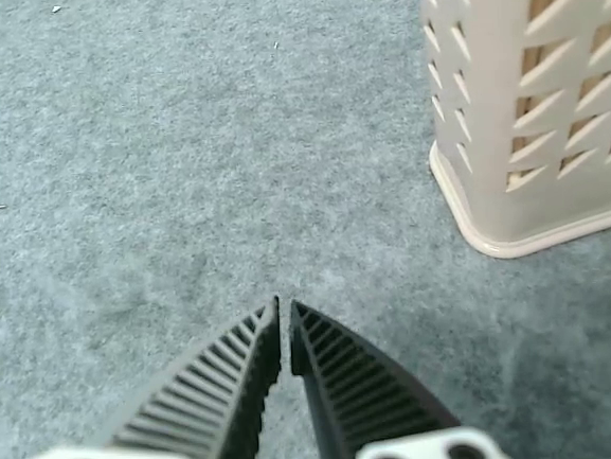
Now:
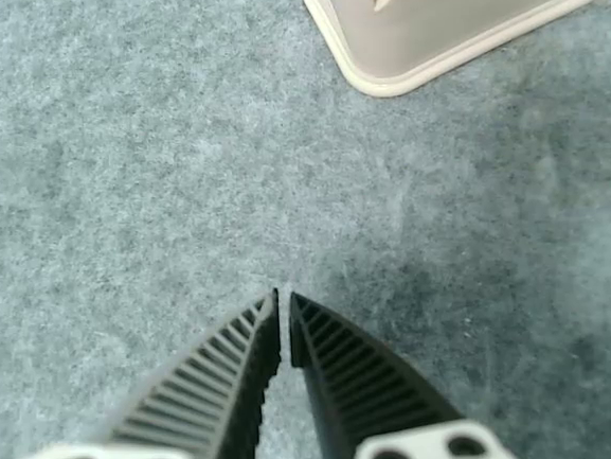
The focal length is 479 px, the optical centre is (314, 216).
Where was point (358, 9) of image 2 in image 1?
[490, 187]
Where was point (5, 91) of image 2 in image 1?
[168, 206]
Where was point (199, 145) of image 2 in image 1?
[325, 275]
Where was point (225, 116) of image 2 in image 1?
[350, 253]
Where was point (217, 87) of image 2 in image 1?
[346, 228]
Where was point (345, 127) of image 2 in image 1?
[460, 279]
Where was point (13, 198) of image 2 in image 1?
[159, 297]
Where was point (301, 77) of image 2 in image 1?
[422, 230]
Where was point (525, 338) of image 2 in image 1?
out of view
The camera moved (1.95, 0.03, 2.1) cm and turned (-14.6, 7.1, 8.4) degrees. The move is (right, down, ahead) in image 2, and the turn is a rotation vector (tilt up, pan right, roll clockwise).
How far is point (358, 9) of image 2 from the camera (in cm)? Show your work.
In image 1: (490, 187)
Lens distortion: small
Corrected for the turn = (490, 187) rotated by (14.6, -7.1, -8.4) degrees = (418, 41)
Disparity in x = 418 - 358 = 60 px
Pixels from centre = 418 - 314 = 104 px
Depth = (focal length · move right - pixels from centre · move ahead) / disparity = (479 · 1.95 - 104 · 2.1) / 60 = (934.05 - 218.4) / 60 = 715.65 / 60 = 11.9 cm
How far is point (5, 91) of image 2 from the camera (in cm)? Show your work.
In image 1: (168, 206)
Lens distortion: small
Corrected for the turn = (168, 206) rotated by (14.6, -7.1, -8.4) degrees = (85, 106)
Disparity in x = 85 - 5 = 80 px
Pixels from centre = 85 - 314 = -229 px
Depth = (focal length · move right - pixels from centre · move ahead) / disparity = (479 · 1.95 - (-229) · 2.1) / 80 = (934.05 - (-480.9)) / 80 = 1414.95 / 80 = 17.7 cm
